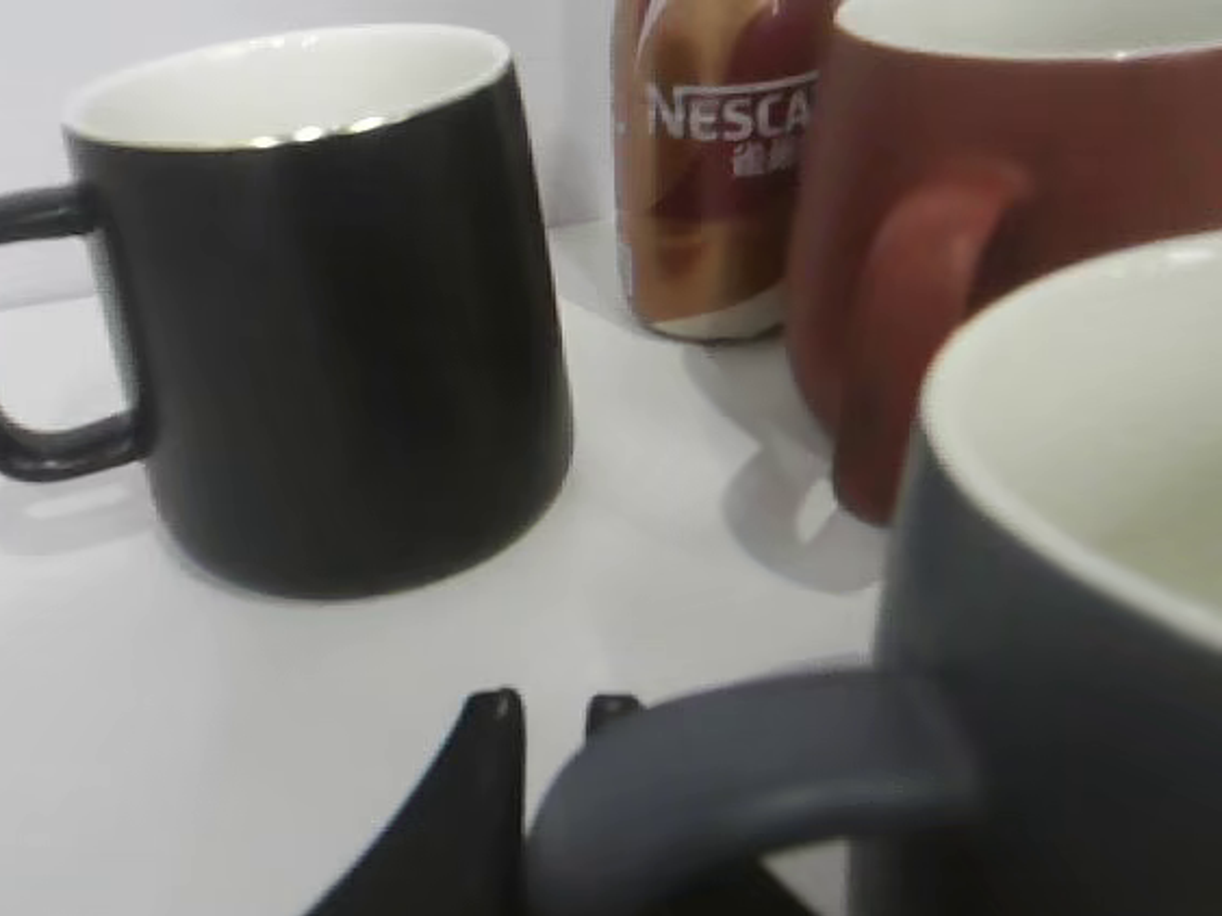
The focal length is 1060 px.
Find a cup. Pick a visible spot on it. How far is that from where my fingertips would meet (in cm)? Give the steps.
Where the fingertips would meet: at (547, 765), depth ≈ 12.0 cm
Cup: at (307, 211), depth ≈ 16.6 cm
Forward = object depth − fingertip depth = 16.6 − 12.0 = 4.6 cm
Right of the fingertips ≈ -3.6 cm
Down from the fingertips ≈ -7.4 cm
Distance = √(forward² + right² + down²) = √(4.6² + (-3.6)² + (-7.4)²) = 9.4 cm
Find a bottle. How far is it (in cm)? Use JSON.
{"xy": [713, 74], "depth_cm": 24.4}
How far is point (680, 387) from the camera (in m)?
0.26
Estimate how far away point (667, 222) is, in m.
0.27
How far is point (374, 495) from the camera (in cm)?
19.0
